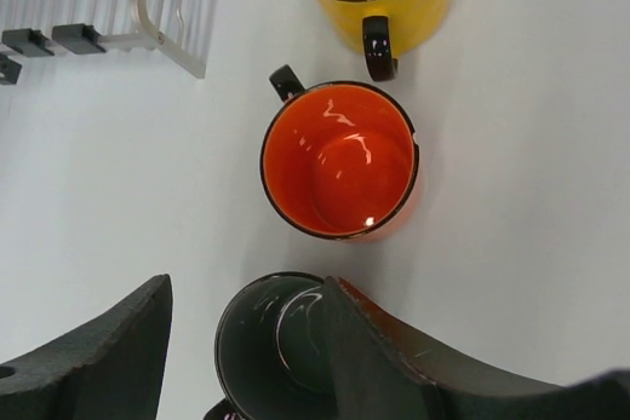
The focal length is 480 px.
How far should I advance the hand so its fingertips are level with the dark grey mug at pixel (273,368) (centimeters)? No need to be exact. about 5 centimeters
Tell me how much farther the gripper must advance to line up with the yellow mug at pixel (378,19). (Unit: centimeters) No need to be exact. about 17 centimeters
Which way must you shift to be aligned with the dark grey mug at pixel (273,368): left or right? right
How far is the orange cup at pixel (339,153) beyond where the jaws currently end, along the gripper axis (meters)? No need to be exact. about 0.17 meters
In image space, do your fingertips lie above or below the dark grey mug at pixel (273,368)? above
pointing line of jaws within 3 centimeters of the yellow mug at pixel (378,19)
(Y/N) N
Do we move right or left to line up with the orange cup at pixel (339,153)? right
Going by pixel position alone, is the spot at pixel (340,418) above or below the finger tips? below
